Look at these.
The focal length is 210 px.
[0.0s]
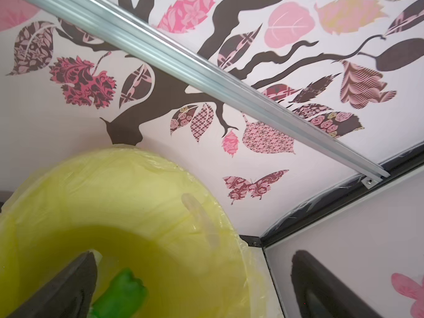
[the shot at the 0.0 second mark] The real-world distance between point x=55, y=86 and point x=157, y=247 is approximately 30.0 cm.
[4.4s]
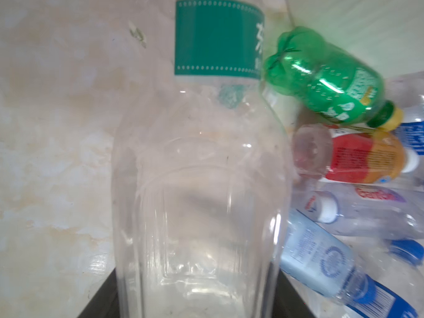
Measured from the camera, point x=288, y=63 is 20.7 cm away.
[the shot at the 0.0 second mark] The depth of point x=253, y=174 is 55.5 cm.
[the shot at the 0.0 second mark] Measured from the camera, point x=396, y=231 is 58.0 cm away.
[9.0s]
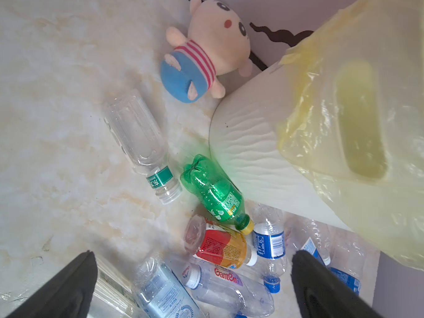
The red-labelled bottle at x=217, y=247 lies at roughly 33.8 cm from the camera.
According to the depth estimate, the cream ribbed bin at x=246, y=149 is 30.3 cm from the camera.
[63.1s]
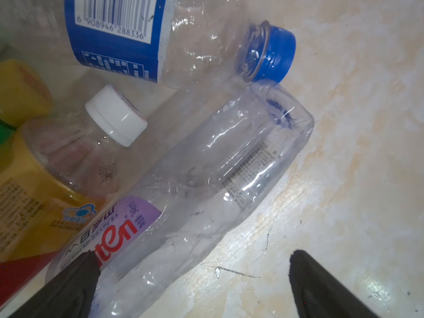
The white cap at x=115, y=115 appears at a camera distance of 9.7 cm.
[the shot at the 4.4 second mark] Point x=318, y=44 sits 20.7 cm from the camera.
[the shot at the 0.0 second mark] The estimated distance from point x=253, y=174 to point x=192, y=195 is 26.7 cm.
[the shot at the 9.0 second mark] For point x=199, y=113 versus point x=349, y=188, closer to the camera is point x=349, y=188.
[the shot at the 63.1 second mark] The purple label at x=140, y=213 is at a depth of 10.2 cm.
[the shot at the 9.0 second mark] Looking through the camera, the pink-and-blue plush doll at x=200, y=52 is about 32.0 cm away.
